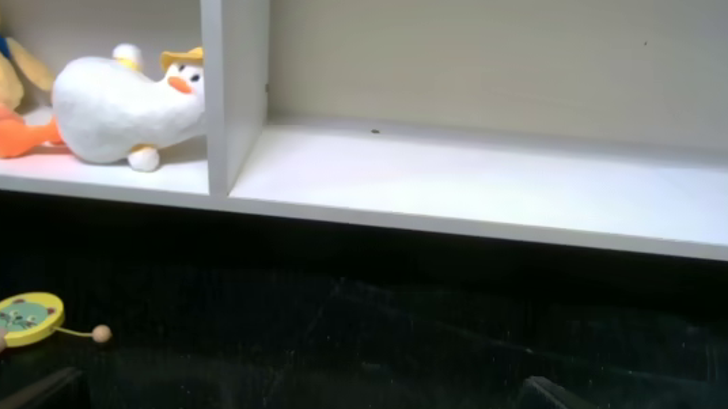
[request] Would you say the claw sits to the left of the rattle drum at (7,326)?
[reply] No.
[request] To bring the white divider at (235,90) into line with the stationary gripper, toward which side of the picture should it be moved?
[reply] Right.
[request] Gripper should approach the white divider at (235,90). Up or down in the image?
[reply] Up.
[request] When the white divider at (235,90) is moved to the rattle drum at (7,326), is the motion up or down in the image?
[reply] Down.
